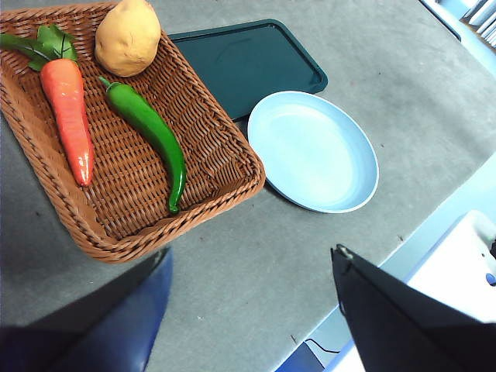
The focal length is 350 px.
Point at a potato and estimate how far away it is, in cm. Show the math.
Pixel: (128, 35)
Endpoints: (95, 38), (160, 38)
Size in the image = 160 - 95 = 65 px
Real size ≈ 6.9 cm
Depth = focal length * real size / size in the image = 350 * 6.9 / 65 = 37.2 cm
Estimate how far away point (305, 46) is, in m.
0.625
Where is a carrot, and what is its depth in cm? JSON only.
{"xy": [70, 116], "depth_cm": 34.6}
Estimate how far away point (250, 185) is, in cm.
35.6
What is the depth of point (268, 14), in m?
0.631
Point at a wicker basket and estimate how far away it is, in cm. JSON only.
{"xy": [233, 159], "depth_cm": 38.5}
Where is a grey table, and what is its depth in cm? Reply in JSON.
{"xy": [434, 101], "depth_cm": 69.0}
